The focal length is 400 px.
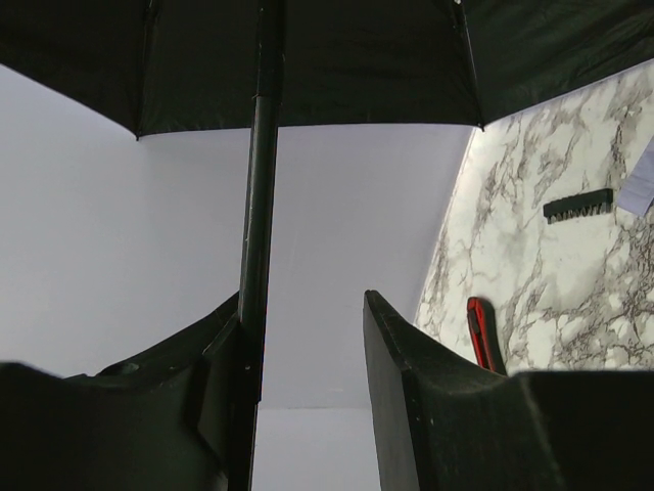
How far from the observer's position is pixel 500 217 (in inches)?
20.96

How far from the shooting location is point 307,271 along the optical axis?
64.4 centimetres

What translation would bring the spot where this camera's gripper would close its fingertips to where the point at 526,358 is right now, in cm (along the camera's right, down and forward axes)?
(23.7, 10.8, 31.5)

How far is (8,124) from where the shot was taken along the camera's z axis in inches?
18.20

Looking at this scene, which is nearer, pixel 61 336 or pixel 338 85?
pixel 338 85

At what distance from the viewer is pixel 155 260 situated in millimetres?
577

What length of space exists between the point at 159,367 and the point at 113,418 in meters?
0.027

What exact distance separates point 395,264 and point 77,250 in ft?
1.570

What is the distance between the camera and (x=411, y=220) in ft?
2.149

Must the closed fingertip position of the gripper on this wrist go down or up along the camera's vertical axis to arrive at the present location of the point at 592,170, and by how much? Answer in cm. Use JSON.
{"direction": "up", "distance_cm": 10.1}

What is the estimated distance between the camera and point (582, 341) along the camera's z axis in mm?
398

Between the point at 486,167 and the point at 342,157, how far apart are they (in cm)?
20.7

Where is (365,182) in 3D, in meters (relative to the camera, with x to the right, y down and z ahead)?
(0.054, -0.103, 0.612)

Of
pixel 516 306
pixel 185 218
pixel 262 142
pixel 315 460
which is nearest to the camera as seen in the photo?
pixel 262 142

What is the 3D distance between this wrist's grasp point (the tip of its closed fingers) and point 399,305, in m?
0.582

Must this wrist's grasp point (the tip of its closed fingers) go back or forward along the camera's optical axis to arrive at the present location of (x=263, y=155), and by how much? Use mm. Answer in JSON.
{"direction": "back", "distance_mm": 45}

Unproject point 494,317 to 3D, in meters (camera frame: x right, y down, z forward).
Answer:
(0.215, 0.088, 0.522)

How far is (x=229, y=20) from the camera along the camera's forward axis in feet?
1.554

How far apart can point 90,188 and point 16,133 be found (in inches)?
3.77

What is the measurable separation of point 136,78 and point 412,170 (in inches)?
15.66

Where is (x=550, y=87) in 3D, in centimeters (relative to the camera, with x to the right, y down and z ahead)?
(25.2, -18.6, 45.3)

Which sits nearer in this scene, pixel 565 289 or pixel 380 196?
pixel 565 289

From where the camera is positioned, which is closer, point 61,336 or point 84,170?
point 84,170

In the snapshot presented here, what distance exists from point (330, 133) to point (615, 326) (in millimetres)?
410

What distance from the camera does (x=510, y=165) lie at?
524mm

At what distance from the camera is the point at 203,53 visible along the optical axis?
0.480 m

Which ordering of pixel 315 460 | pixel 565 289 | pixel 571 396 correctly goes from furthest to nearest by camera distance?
pixel 315 460 > pixel 565 289 > pixel 571 396
